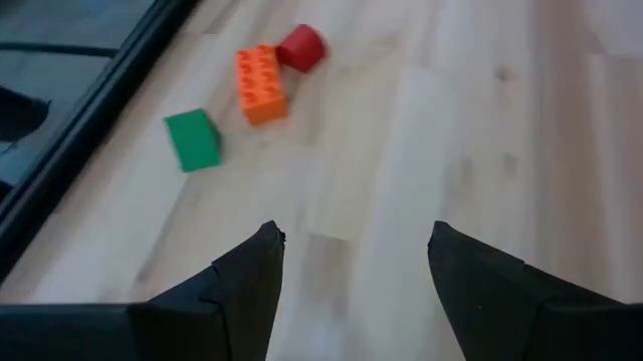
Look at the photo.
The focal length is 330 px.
(1) Scanning the photo from top to bottom, which of the green block near (192, 139) or the red block near (300, 46) would you reach first?
Solution: The red block
(2) If the picture were rotated 270 degrees clockwise, would the green block near (192, 139) appear below or above the red block near (300, 46)?
Solution: Below
(3) To bring the red block near (300, 46) into the middle of the view after focusing on the green block near (192, 139), should I tell the operator to pan left or right?
Solution: Right
